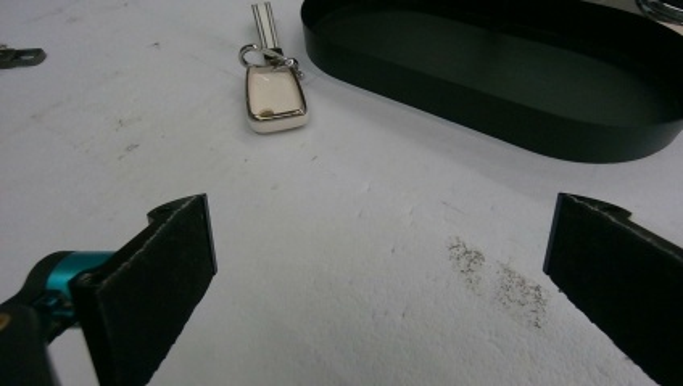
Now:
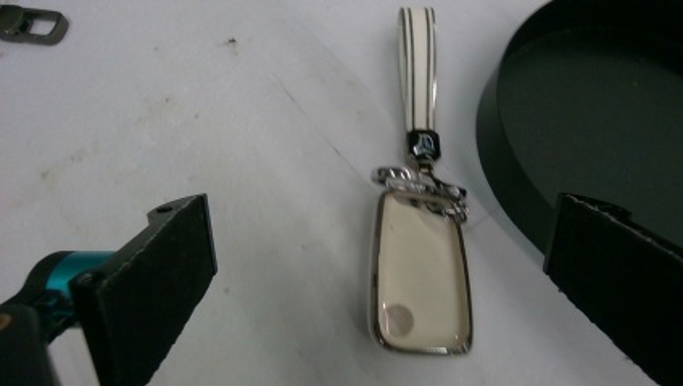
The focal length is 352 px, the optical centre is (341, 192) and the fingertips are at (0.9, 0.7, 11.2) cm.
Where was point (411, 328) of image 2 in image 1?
[272, 113]
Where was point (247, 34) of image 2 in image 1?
[165, 40]
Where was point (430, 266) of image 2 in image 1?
[280, 90]
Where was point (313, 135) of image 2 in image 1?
[209, 68]
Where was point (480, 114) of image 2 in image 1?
[307, 41]
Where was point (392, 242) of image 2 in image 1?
[257, 88]
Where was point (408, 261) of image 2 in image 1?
[267, 92]
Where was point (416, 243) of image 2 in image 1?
[271, 85]
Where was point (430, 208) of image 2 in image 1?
[278, 70]
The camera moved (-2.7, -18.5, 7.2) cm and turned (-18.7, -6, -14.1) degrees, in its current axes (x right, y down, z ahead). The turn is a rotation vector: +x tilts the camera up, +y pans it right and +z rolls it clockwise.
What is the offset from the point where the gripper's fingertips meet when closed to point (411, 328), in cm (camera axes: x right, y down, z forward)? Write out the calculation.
Match in image 1: (272, 113)
Lens distortion: small
Without the rotation = (272, 113) rotated by (18.7, 6, 14.1) degrees = (342, -32)
Shift in y = -32 - 328 = -360 px
Pixels from centre = -32 - 192 = -224 px
Depth = (focal length × move down - pixels from centre × move ahead) / shift = (352 × (-18.5) - (-224) × 7.2) / (-360) = (-6512 - (-1612.8)) / (-360) = -4899.2 / (-360) = 13.6 cm
Right of the camera = (x - centre x) × depth / focal length = (411 - 341) × 13.6 / 352 = 2.7 cm
Down from the camera = (y - centre y) × depth / focal length = (328 - 192) × 13.6 / 352 = 5.3 cm
Offset = (right, down, depth) - fingertips = (2.7, 5.3, 13.6) - (0.9, 0.7, 11.2) = (1.8, 4.6, 2.4) cm
Would the fingertips close on that exact spot? no
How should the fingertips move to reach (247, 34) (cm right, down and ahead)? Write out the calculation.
Match in image 1: (165, 40)
Lens distortion: small
Without the rotation = (165, 40) rotated by (18.7, 6, 14.1) degrees = (237, -159)
Shift in y = -159 - 34 = -193 px
Pixels from centre = -159 - 192 = -351 px
Depth = (focal length × move down - pixels from centre × move ahead) / shift = (352 × (-18.5) - (-351) × 7.2) / (-193) = (-6512 - (-2527.2)) / (-193) = -3984.8 / (-193) = 20.6 cm
Right of the camera = (x - centre x) × depth / focal length = (247 - 341) × 20.6 / 352 = -5.5 cm
Down from the camera = (y - centre y) × depth / focal length = (34 - 192) × 20.6 / 352 = -9.2 cm
Offset = (right, down, depth) - fingertips = (-5.5, -9.2, 20.6) - (0.9, 0.7, 11.2) = (-6.4, -9.9, 9.4) cm
Would the fingertips close on that exact spot? no
